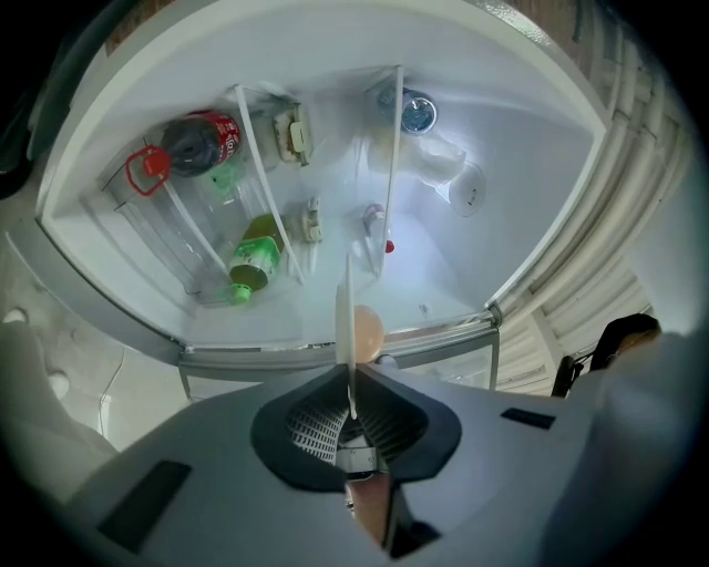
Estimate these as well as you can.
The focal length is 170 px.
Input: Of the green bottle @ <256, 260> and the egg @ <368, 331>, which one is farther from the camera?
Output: The green bottle.
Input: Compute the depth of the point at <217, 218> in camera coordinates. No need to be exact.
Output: Around 39 cm.
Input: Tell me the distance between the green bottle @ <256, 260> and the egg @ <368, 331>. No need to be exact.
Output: Around 31 cm.
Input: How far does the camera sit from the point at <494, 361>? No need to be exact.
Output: Around 31 cm.
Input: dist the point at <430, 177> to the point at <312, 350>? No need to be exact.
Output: Around 45 cm.
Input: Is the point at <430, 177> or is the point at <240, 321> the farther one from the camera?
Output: The point at <240, 321>.
